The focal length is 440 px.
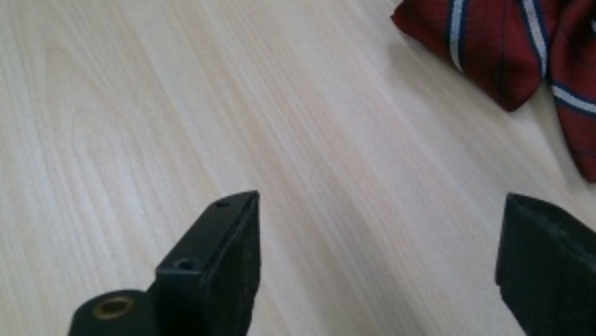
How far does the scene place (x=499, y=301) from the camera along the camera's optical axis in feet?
0.504

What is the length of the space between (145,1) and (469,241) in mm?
183

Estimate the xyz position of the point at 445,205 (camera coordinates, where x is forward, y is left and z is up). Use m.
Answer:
(0.168, -0.059, -0.015)

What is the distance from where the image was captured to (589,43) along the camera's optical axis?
6.82 inches

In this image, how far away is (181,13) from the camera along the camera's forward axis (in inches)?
8.37

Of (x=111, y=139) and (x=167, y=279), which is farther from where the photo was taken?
(x=111, y=139)

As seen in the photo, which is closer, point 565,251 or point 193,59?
point 565,251

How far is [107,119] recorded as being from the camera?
0.197 meters

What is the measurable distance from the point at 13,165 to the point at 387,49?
0.168 metres

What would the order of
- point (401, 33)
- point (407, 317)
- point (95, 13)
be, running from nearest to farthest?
1. point (407, 317)
2. point (401, 33)
3. point (95, 13)

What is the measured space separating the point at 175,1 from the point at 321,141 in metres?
0.101

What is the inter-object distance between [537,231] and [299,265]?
10.1 centimetres

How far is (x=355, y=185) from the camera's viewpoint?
175 mm

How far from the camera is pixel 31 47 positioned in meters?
0.214

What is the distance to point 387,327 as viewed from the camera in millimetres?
155

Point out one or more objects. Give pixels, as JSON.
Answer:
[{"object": "striped tie", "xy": [563, 33]}]

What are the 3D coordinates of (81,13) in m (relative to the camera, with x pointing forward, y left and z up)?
(0.218, 0.102, 0.073)

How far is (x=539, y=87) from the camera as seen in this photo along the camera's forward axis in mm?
181
